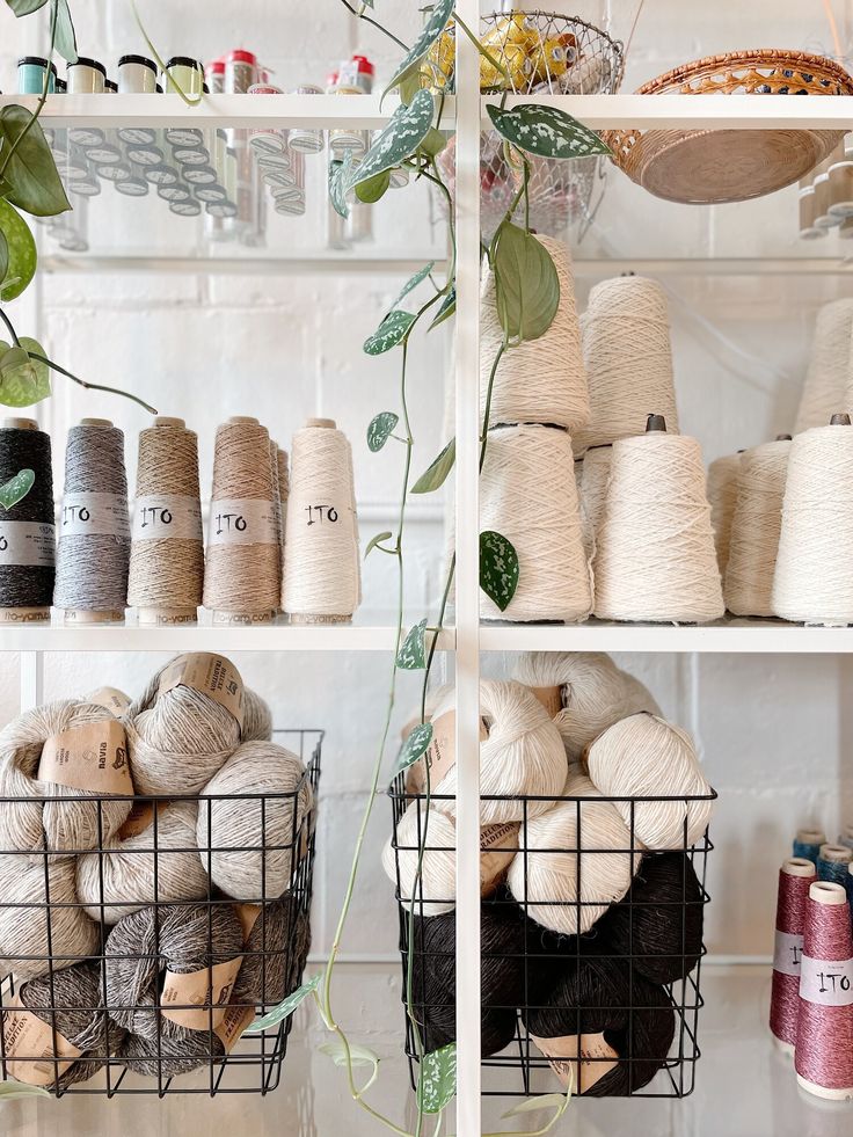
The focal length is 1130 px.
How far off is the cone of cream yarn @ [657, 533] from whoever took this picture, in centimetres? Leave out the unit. 94.1
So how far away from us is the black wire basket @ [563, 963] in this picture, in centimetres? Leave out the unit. 102.4
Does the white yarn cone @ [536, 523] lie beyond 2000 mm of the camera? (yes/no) no
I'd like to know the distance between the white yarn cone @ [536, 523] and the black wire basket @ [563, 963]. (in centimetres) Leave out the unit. 40.7
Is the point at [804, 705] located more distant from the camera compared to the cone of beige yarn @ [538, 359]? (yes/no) yes
